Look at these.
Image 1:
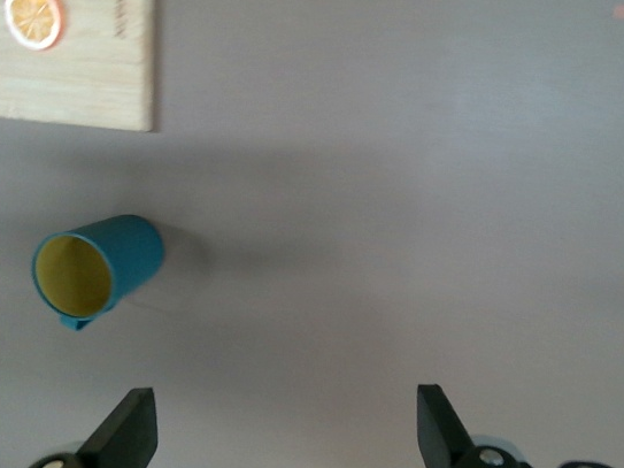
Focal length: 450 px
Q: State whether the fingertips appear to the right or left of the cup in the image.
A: right
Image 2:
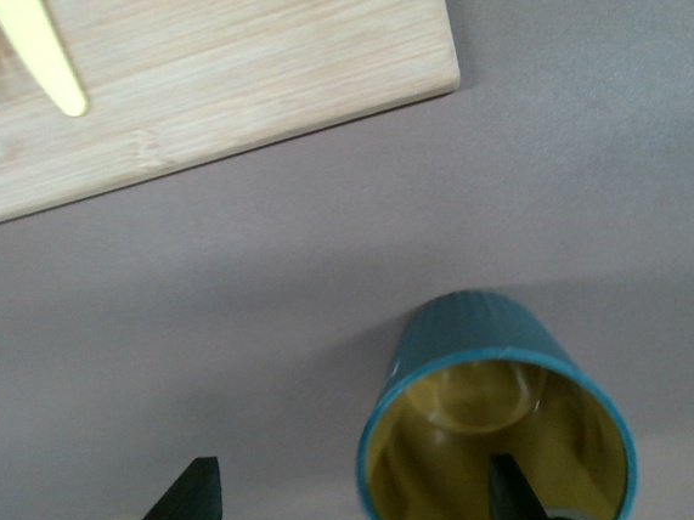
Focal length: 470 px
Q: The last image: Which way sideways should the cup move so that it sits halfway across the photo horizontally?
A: left
